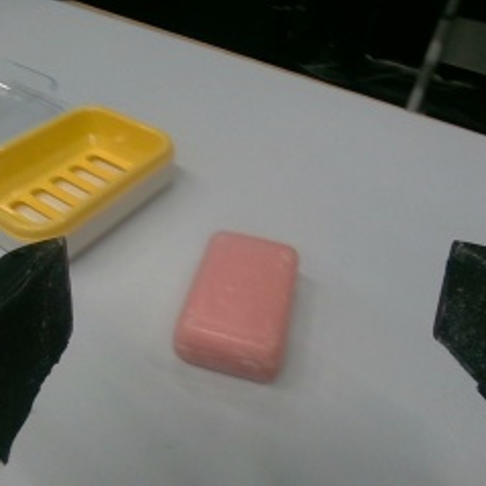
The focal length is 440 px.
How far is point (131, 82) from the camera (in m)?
0.45
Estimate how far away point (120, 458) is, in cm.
19.3
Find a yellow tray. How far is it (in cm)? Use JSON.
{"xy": [51, 186], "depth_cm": 30.6}
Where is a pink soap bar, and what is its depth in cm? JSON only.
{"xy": [232, 326], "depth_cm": 20.9}
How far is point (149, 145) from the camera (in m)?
0.32
